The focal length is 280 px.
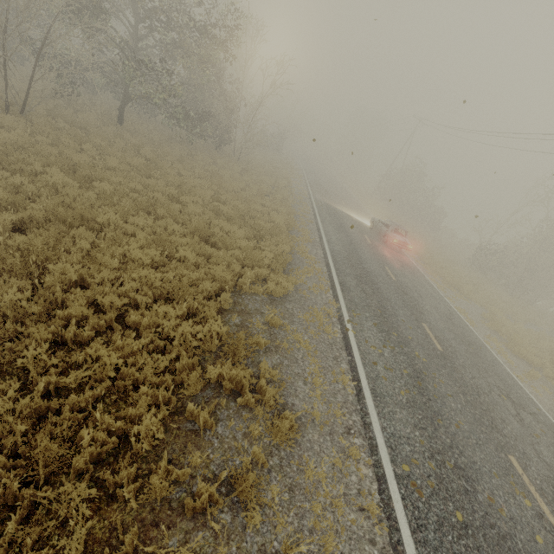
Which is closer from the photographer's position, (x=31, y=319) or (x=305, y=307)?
(x=31, y=319)

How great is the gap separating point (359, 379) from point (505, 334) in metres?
12.2

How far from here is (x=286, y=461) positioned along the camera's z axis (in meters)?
4.68

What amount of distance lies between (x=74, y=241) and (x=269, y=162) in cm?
2615

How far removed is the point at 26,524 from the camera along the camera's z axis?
10.3 ft

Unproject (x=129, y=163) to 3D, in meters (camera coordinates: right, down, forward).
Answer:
(-6.99, -5.39, 13.12)

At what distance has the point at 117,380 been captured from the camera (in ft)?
15.7

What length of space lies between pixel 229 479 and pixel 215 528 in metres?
0.77

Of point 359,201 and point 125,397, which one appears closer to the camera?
point 125,397

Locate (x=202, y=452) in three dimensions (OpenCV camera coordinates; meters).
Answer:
(-1.16, 2.74, 4.32)

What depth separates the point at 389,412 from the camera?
6.32 metres

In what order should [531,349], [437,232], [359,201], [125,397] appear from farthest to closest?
[437,232] > [359,201] > [531,349] > [125,397]

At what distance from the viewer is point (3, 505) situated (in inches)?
126

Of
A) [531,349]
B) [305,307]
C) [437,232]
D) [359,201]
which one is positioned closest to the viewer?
[305,307]

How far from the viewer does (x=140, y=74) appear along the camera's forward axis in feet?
53.1

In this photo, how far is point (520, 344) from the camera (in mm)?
13438

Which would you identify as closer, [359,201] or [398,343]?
[398,343]

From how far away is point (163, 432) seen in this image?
447 cm

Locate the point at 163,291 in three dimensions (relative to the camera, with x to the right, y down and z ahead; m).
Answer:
(-2.80, 0.35, 6.81)

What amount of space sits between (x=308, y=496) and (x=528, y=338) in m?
16.5

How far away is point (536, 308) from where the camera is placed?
2244 centimetres

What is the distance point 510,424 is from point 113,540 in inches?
373
